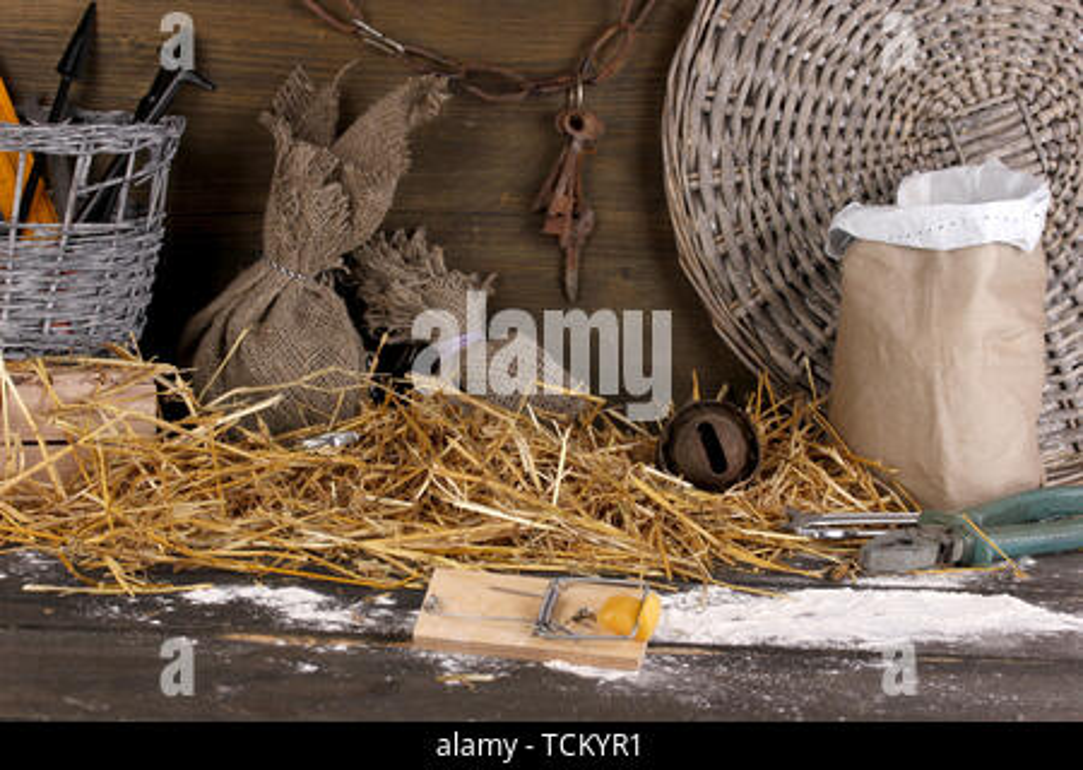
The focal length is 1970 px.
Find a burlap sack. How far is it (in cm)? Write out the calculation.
Pixel: (306, 256)
Edge pixels: (258, 415), (407, 83)
Apparent size = sqrt((407 - 258)**2 + (415 - 83)**2) = 364 px
Actual size ~ 18.9 cm
Depth = focal length * actual size / apparent size = 1970 * 18.9 / 364 = 102.3 cm
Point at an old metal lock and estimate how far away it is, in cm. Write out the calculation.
Pixel: (711, 446)
Edge pixels: (660, 441), (759, 451)
Apparent size = sqrt((759 - 660)**2 + (451 - 441)**2) = 100 px
Actual size ~ 4.9 cm
Depth = focal length * actual size / apparent size = 1970 * 4.9 / 100 = 96.5 cm
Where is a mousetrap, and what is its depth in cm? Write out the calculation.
Pixel: (537, 619)
Edge pixels: (419, 612), (653, 626)
Apparent size = sqrt((653 - 419)**2 + (626 - 612)**2) = 234 px
Actual size ~ 9.8 cm
Depth = focal length * actual size / apparent size = 1970 * 9.8 / 234 = 82.5 cm
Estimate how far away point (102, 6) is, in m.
1.080
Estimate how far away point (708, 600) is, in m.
0.860
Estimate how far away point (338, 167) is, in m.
1.029
